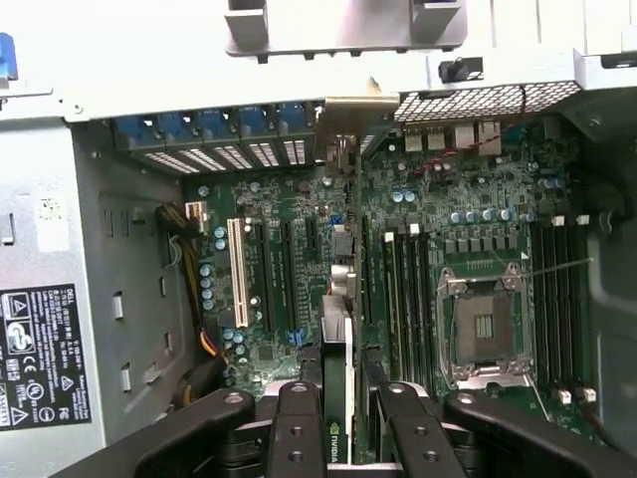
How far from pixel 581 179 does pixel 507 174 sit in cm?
6.2

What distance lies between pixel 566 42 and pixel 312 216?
27.0 cm

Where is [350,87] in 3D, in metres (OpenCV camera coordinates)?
(0.014, -0.067, 0.167)

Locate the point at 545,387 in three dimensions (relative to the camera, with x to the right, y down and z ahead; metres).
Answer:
(0.190, 0.120, 0.323)

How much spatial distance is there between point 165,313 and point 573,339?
0.324 metres

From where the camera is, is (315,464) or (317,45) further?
(317,45)

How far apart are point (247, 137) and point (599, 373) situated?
0.337 meters

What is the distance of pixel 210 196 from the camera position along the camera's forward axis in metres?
0.317

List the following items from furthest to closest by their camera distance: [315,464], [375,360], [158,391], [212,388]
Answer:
[212,388] → [158,391] → [375,360] → [315,464]

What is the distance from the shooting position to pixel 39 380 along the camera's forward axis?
0.176 m

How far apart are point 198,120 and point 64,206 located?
0.075m

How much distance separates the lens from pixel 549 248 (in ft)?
1.050

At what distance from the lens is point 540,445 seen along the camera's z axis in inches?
3.21

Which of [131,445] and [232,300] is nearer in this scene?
[131,445]

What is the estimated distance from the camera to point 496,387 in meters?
0.322

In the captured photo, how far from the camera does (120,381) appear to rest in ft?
0.647

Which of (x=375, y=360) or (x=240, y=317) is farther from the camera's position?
(x=240, y=317)

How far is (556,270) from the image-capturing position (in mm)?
322

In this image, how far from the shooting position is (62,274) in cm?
17.4

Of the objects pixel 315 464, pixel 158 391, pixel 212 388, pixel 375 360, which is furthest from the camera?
pixel 212 388

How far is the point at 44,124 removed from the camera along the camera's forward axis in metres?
0.171

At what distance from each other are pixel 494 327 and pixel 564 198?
0.122m

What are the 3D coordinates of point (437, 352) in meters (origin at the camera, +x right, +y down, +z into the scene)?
(0.099, 0.090, 0.324)
